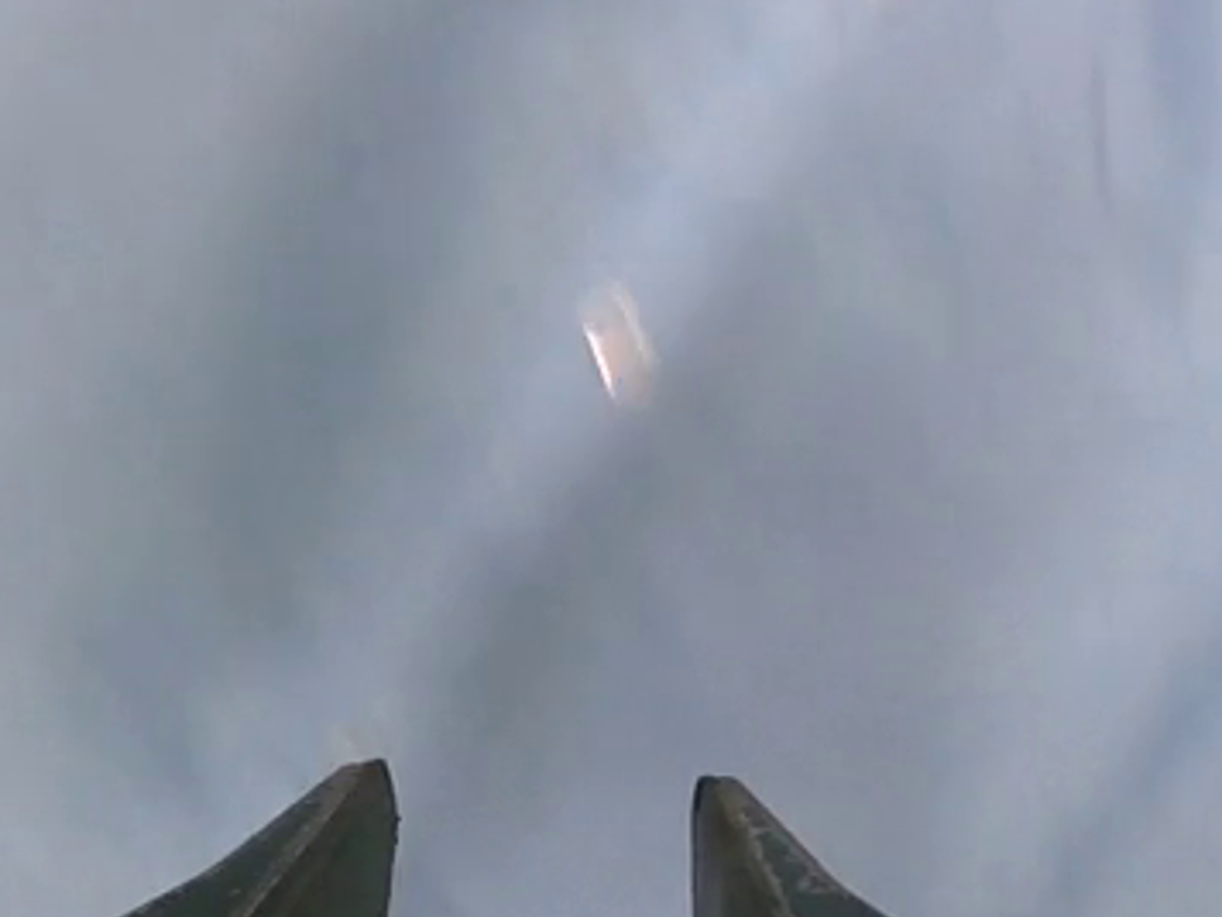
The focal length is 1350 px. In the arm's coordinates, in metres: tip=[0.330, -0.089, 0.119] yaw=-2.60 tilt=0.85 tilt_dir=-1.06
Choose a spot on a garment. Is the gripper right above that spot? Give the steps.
Garment: pixel (1120, 245)
Going straight down, the gripper lands at: (547, 723)
Error right in the image ≈ 0.105 m
Error up in the image ≈ 0.090 m
Image right, in the arm's axes = (cos(yaw), sin(yaw)) = (cos(-2.60), sin(-2.60)) = (-0.857, -0.516)
Image up, in the arm's axes = (-sin(yaw), cos(yaw)) = (0.516, -0.857)
Move = error right × image right + error up × image up = 0.105 × (-0.857, -0.516) + 0.090 × (0.516, -0.857) = (-0.044, -0.131) m
Goal = tip + move = (0.330, -0.089) + (-0.044, -0.131) = (0.286, -0.220) m
Length of the move = √((-0.044)² + (-0.131)²) = 0.138 m
Lined up (within 0.02 m)? 0.138 ≥ 0.02, so no
